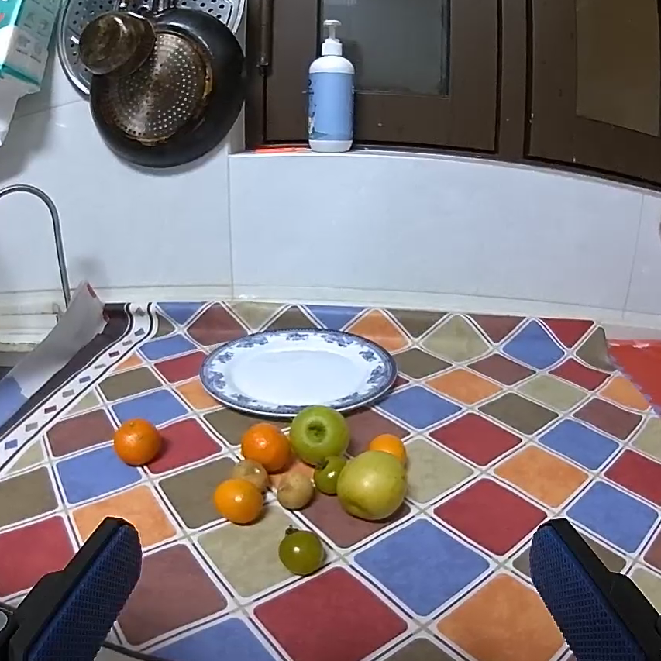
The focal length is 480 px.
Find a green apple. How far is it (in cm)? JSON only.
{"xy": [318, 433], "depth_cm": 38.2}
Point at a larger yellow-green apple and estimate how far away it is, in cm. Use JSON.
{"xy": [371, 483], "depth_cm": 32.4}
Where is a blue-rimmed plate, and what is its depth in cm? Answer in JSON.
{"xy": [300, 372], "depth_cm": 55.1}
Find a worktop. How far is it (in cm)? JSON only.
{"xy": [483, 488], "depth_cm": 37.5}
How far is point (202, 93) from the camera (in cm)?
50.5
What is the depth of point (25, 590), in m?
0.25
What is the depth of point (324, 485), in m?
0.36
